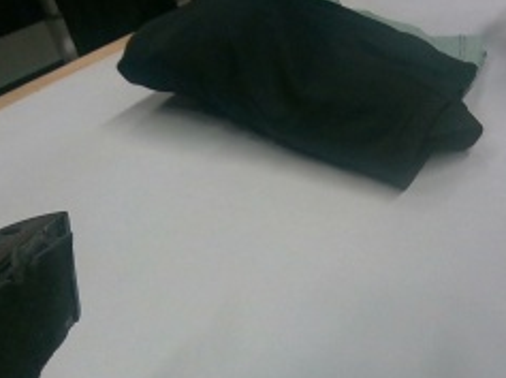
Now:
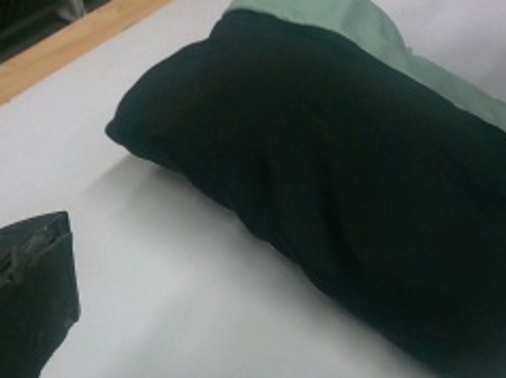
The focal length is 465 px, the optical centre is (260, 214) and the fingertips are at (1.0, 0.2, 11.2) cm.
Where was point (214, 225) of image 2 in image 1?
[206, 128]
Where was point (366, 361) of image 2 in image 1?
[317, 179]
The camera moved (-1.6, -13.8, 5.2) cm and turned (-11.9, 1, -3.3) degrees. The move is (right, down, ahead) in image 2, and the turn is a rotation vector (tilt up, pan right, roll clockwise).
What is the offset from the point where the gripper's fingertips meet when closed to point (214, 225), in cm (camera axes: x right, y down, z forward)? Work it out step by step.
Match in image 1: (206, 128)
Lens distortion: small
Without the rotation = (206, 128) rotated by (11.9, -1, 3.3) degrees = (202, 19)
Parallax in y = 19 - 225 = -206 px
Pixels from centre = 19 - 214 = -195 px
Depth = (focal length * move down - pixels from centre * move ahead) / parallax = (465 * (-13.8) - (-195) * 5.2) / (-206) = (-6417 - (-1014)) / (-206) = -5403 / (-206) = 26.2 cm
Right of the camera = (x - centre x) * depth / focal length = (214 - 260) * 26.2 / 465 = -2.6 cm
Down from the camera = (y - centre y) * depth / focal length = (225 - 214) * 26.2 / 465 = 0.6 cm
From the fingertips = (right, down, depth) - fingertips = (-2.6, 0.6, 26.2) - (1.0, 0.2, 11.2) = (-3.6, 0.4, 15.0) cm
Is that point where the fingertips would close? no
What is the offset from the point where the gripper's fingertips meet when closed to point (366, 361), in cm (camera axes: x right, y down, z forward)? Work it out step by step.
Match in image 1: (317, 179)
Lens distortion: small
Without the rotation = (317, 179) rotated by (11.9, -1, 3.3) degrees = (316, 82)
Parallax in y = 82 - 361 = -279 px
Pixels from centre = 82 - 214 = -132 px
Depth = (focal length * move down - pixels from centre * move ahead) / parallax = (465 * (-13.8) - (-132) * 5.2) / (-279) = (-6417 - (-686.4)) / (-279) = -5730.6 / (-279) = 20.5 cm
Right of the camera = (x - centre x) * depth / focal length = (366 - 260) * 20.5 / 465 = 4.7 cm
Down from the camera = (y - centre y) * depth / focal length = (361 - 214) * 20.5 / 465 = 6.5 cm
From the fingertips = (right, down, depth) - fingertips = (4.7, 6.5, 20.5) - (1.0, 0.2, 11.2) = (3.7, 6.3, 9.3) cm
Is that point where the fingertips would close? no
